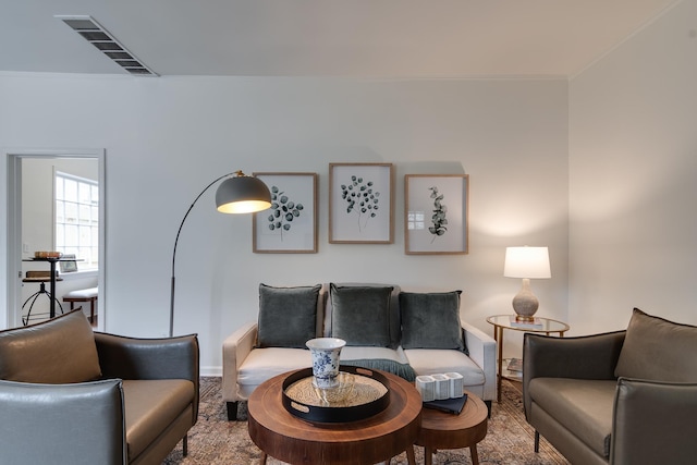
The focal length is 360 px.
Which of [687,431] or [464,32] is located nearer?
[687,431]

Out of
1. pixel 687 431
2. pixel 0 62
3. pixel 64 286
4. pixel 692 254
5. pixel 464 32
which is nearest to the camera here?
pixel 687 431

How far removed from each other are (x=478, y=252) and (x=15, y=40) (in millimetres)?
4110

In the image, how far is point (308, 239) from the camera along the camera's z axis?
333 centimetres

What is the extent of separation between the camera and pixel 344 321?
9.21 ft

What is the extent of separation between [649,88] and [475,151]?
1.26 m

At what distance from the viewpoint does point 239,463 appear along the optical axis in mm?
2045

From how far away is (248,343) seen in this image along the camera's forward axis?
2.71m

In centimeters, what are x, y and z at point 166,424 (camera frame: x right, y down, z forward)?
(-88, 92, 176)

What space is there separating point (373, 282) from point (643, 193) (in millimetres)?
2125

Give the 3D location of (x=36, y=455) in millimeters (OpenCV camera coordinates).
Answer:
(-1168, 836, 1365)

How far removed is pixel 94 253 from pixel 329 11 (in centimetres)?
591

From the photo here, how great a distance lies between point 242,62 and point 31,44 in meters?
1.58

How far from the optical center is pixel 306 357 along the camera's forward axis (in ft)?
8.49

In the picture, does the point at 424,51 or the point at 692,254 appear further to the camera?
the point at 424,51

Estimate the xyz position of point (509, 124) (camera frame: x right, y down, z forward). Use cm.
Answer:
(148, -99, 335)

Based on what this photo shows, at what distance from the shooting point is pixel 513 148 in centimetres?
336

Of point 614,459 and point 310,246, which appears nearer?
point 614,459

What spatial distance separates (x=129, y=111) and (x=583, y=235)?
4.22 metres

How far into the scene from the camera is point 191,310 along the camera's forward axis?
10.9 ft

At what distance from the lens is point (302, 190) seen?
332cm

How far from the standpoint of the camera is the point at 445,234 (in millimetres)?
3326

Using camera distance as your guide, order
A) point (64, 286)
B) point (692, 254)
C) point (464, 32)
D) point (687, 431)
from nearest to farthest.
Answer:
point (687, 431) → point (692, 254) → point (464, 32) → point (64, 286)
